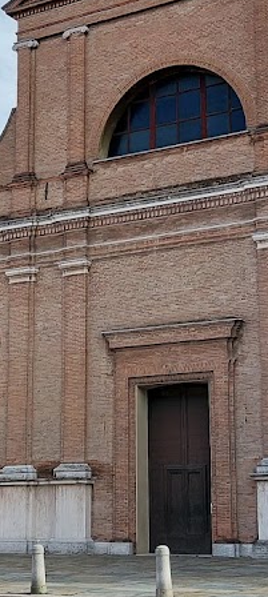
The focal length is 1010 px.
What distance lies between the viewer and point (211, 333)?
20.2 metres

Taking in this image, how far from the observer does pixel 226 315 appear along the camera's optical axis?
66.2 ft

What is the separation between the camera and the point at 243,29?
70.4ft

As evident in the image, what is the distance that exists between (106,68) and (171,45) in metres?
1.76

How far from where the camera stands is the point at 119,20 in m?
23.3

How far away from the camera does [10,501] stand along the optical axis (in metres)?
22.0

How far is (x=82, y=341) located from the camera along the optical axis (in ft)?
71.7

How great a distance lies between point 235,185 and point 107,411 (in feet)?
17.8

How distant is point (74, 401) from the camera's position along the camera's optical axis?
70.8 feet

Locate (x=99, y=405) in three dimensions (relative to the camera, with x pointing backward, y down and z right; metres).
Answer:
(-21.47, 2.28, -0.74)

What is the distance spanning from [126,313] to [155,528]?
14.9 feet

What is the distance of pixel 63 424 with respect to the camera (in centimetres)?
2167

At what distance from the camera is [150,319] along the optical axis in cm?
2122

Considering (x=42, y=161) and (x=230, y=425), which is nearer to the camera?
(x=230, y=425)

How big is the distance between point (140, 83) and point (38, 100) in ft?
9.00

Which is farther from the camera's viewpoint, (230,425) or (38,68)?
(38,68)

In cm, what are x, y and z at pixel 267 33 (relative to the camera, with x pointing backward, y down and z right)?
(-2094, -552, 278)

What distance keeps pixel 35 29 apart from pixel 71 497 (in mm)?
11310

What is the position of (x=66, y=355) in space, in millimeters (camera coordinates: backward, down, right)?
(-21929, 1229, -1478)

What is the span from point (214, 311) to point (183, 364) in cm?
126
